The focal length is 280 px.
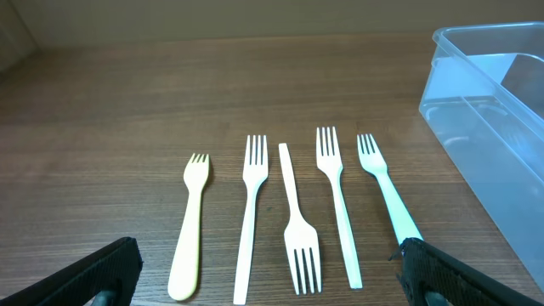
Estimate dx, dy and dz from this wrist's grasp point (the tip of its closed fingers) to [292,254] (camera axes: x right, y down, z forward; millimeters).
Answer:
(18, 49, 132)

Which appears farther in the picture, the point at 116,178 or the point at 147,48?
the point at 147,48

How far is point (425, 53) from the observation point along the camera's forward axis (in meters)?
0.478

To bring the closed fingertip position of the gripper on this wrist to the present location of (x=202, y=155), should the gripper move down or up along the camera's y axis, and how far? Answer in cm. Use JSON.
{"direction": "up", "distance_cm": 3.2}

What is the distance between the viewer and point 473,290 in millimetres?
63

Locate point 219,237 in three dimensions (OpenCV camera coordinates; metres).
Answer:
(-0.047, 0.075, 0.247)

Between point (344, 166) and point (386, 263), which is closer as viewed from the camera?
point (386, 263)

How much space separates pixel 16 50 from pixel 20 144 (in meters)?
0.331

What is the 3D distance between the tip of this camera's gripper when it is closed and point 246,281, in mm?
142

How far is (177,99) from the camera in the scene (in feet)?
1.356

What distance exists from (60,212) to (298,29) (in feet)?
1.632

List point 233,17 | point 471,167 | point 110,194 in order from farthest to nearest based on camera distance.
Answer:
point 233,17
point 110,194
point 471,167

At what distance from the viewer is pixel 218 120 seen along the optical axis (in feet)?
1.219

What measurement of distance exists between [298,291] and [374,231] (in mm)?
86

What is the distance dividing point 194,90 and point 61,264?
0.921 feet

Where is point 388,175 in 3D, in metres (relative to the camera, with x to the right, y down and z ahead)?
(0.120, 0.023, 0.287)

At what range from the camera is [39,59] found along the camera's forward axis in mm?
547

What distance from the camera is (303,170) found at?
0.300 metres

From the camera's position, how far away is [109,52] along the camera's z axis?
0.552 m

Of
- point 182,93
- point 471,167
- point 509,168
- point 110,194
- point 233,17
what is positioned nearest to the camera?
point 509,168

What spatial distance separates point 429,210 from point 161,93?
391 millimetres

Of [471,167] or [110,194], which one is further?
[110,194]

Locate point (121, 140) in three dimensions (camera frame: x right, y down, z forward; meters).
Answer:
(-0.193, -0.017, 0.351)

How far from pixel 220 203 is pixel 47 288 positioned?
0.214 metres

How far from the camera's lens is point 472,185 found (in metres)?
0.270

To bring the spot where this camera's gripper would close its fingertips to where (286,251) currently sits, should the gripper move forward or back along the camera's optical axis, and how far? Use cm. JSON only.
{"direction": "forward", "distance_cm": 14.0}

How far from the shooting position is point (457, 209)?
255 millimetres
